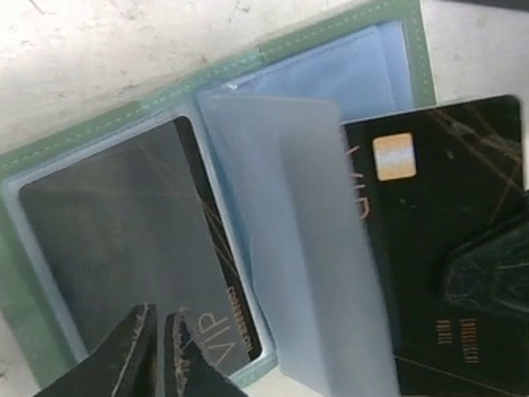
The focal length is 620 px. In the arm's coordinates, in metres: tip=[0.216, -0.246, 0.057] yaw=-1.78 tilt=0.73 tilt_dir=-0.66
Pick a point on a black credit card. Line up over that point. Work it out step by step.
Black credit card: at (126, 222)
Spot straight below the gripper: (113, 276)
Offset right in the image ≈ 0.005 m
Offset up in the image ≈ 0.017 m
Image right, in the arm's axes = (cos(yaw), sin(yaw)) = (cos(-1.78), sin(-1.78)) = (-0.208, -0.978)
Image up, in the arm's axes = (-sin(yaw), cos(yaw)) = (0.978, -0.208)
Move = offset right · image right + offset up · image up = 0.005 · (-0.208, -0.978) + 0.017 · (0.978, -0.208) = (0.016, -0.008) m
Goal = tip + move = (0.216, -0.246) + (0.016, -0.008) = (0.232, -0.254) m
Distance to move = √(0.016² + (-0.008)²) = 0.018 m
Lined up before moving (within 0.02 m)? 0.018 < 0.02, so yes
